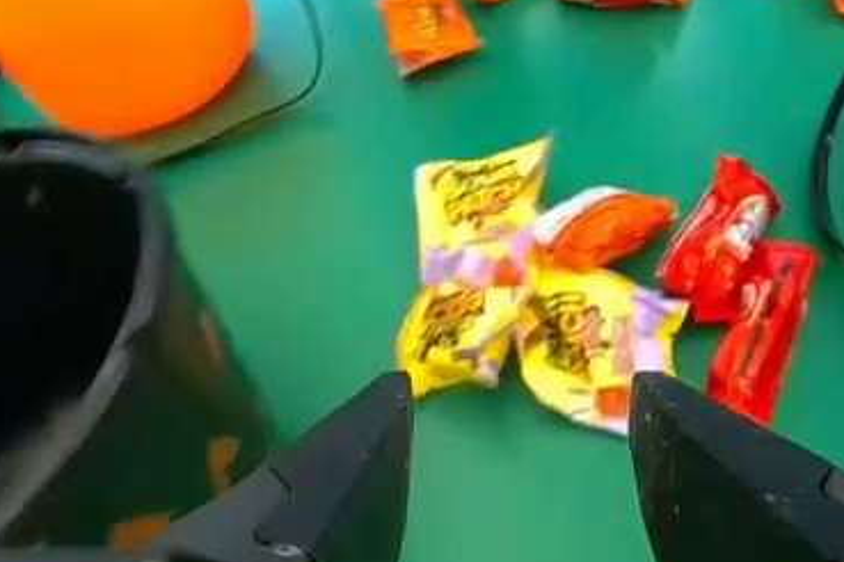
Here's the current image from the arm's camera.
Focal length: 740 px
> Which side of the yellow Sour Patch packet near [454, 343], right or left in the image, would need padding to protect it from a sideways knock against the red candy near [712, 243]?
Options: right | left
right
> If this image loads line by line from the bottom up, which of the red candy near [712, 243] or the yellow Sour Patch packet near [454, 343] appears on screen first?
Options: the yellow Sour Patch packet | the red candy
the yellow Sour Patch packet
> Seen from the reverse side of a transparent slide of this photo, which side of the orange packet near [428, 26] is the red candy near [712, 243] on: left or right?
Options: right | left
left
> If the image is covered over from the top downward, is the orange packet near [428, 26] hidden before the red candy near [712, 243]?
Options: no | yes
yes
> First claim: the orange packet near [428, 26] is not nearer the camera than the red candy near [712, 243]. Second claim: the red candy near [712, 243] is not nearer the camera than the orange packet near [428, 26]. Which is mistaken, the first claim or the second claim?
Options: the second claim | the first claim
the second claim
> In a depth map where nearer surfaces are rendered brighter, which of the orange packet near [428, 26] or the yellow Sour Patch packet near [454, 343] would appear brighter?
Options: the yellow Sour Patch packet | the orange packet
the yellow Sour Patch packet
